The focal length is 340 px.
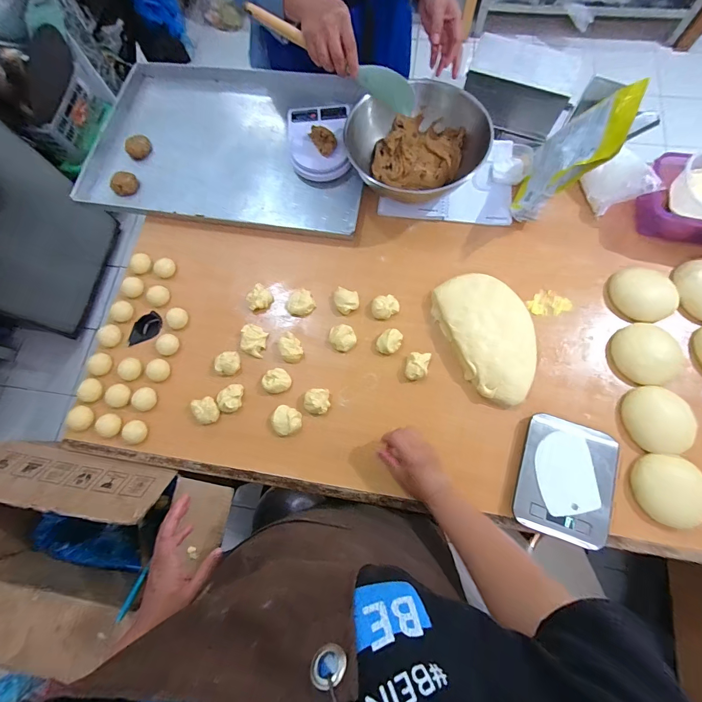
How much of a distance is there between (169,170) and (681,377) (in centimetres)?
103.6

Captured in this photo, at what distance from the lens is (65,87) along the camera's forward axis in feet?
3.955

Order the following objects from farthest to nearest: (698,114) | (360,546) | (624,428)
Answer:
(698,114) → (624,428) → (360,546)

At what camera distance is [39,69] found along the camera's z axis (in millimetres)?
1115

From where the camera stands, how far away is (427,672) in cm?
17.9

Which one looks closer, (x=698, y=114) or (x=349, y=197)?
(x=349, y=197)

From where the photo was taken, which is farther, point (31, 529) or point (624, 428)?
point (31, 529)

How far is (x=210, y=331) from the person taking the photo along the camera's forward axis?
25.55 inches

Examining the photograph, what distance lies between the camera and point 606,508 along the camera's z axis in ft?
1.652

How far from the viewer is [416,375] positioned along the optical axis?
0.579m

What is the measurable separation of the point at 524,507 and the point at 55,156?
176.2 centimetres

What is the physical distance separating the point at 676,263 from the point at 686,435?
31.1 centimetres

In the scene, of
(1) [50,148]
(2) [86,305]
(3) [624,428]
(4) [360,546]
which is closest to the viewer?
(4) [360,546]

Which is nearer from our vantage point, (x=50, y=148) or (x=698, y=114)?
(x=50, y=148)

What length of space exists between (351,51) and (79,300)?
1.439 metres

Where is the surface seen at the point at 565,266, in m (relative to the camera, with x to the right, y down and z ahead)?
(0.401, -0.158, 0.643)

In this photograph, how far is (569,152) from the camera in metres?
0.562

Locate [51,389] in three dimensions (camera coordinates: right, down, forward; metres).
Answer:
(-1.208, 0.154, 1.391)

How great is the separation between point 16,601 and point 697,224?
50.10 inches

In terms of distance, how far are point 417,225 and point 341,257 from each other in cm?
16.7

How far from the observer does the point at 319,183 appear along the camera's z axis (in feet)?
2.328

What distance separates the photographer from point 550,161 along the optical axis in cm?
60.4

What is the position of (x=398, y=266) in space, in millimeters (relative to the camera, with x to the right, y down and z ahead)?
(92, -164, 668)
